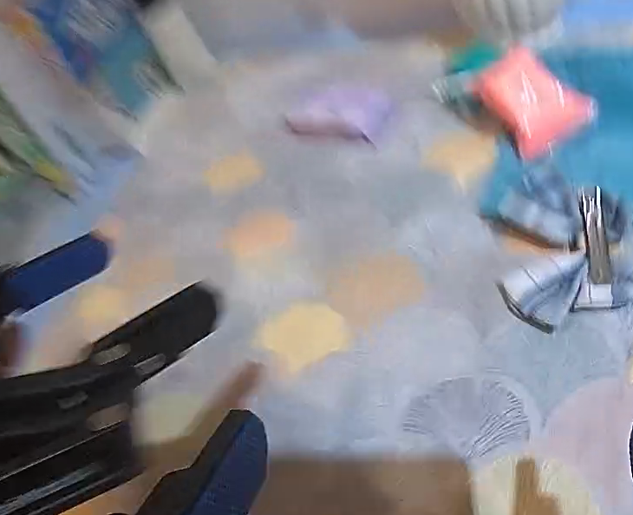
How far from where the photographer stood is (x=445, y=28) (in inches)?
17.53

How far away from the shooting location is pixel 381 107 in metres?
0.364

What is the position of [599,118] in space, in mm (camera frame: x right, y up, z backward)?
(162, 84, -274)

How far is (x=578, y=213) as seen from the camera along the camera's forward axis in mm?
236

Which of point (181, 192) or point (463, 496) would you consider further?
point (181, 192)

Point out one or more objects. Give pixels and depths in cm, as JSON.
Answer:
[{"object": "metal clip", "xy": [568, 279], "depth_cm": 22.5}, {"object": "teal cloth", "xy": [613, 135], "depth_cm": 26.6}, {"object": "folded purple cloth", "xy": [338, 112], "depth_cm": 37.4}, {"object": "coral pouch", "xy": [531, 102], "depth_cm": 28.0}]

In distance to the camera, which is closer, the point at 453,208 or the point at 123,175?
the point at 453,208

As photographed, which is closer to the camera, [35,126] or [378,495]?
[378,495]

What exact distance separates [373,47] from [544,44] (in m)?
0.168

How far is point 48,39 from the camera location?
470 millimetres

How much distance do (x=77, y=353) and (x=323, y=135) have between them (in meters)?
0.248

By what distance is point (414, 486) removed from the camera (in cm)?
20.7

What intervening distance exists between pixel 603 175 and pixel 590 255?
5.9 cm

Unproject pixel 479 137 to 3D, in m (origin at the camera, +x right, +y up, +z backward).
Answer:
(0.101, 0.077, -0.322)

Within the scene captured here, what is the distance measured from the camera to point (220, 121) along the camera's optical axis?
19.20 inches

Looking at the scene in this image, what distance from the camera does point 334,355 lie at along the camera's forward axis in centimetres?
26.9

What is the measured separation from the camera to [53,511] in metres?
0.121

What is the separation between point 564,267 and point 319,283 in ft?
0.447
